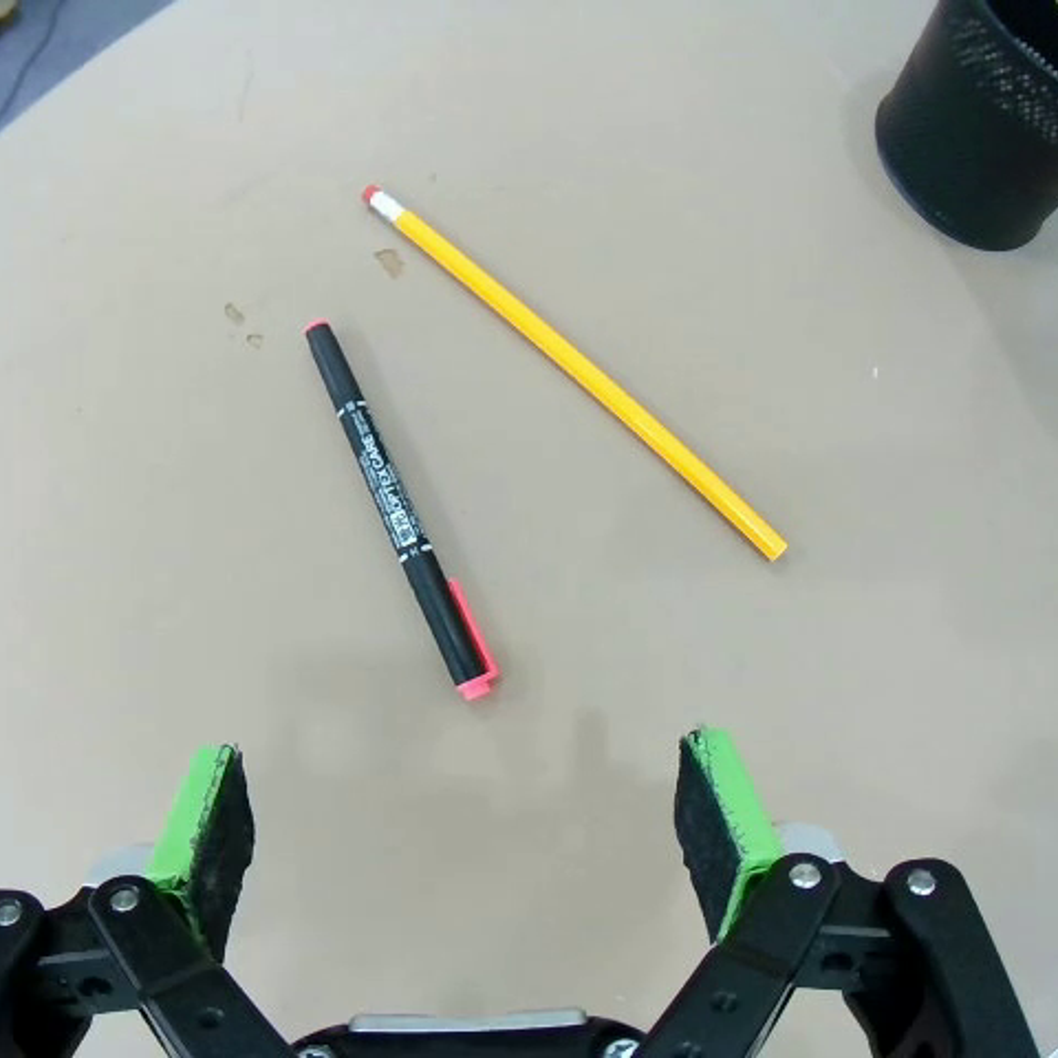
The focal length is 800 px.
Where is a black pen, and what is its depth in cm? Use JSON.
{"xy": [397, 503], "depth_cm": 24.8}
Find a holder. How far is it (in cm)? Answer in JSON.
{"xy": [1015, 115], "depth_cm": 16.5}
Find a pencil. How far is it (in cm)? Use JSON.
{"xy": [574, 371], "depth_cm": 24.9}
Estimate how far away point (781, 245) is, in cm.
24.8
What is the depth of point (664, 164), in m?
0.257
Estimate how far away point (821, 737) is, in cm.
22.8
